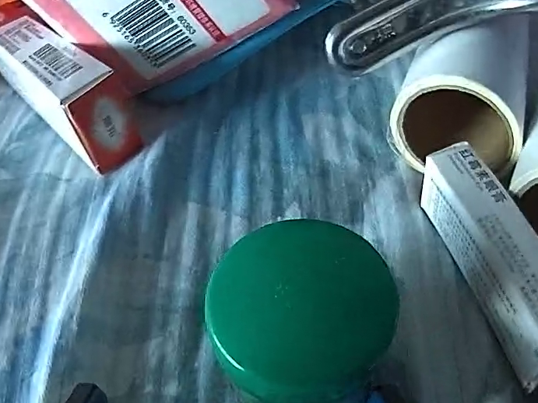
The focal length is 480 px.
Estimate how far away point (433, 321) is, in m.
0.133
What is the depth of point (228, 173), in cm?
17.6
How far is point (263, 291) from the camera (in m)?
0.095
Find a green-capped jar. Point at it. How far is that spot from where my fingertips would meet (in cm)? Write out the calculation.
Where the fingertips would meet: pixel (236, 391), depth ≈ 13.1 cm
Green-capped jar: pixel (304, 304), depth ≈ 9.3 cm
Forward = object depth − fingertip depth = 9.3 − 13.1 = -3.8 cm
Right of the fingertips ≈ 1.3 cm
Down from the fingertips ≈ -2.7 cm
Total distance = √(forward² + right² + down²) = √((-3.8)² + 1.3² + (-2.7)²) = 4.8 cm
